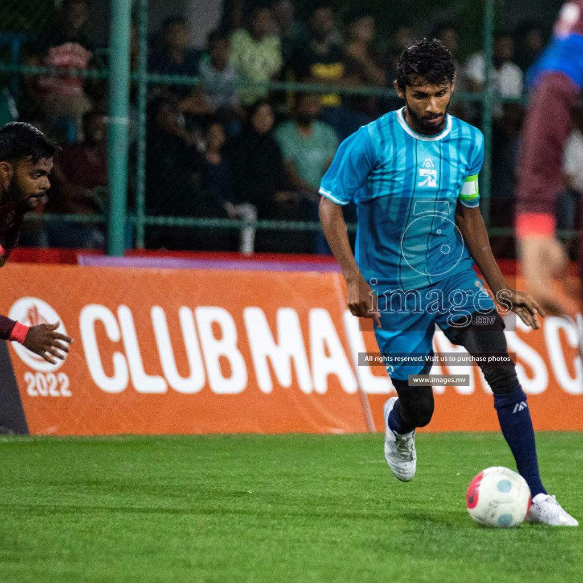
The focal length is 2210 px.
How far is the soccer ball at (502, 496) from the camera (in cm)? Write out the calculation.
Endpoints: (466, 496), (530, 496)
Real size: about 28.5 cm
Apparent size = 530 - 466 = 64 px
Distance from the camera = focal length * real size / apparent size = 2210 * 28.5 / 64 = 984.1 cm
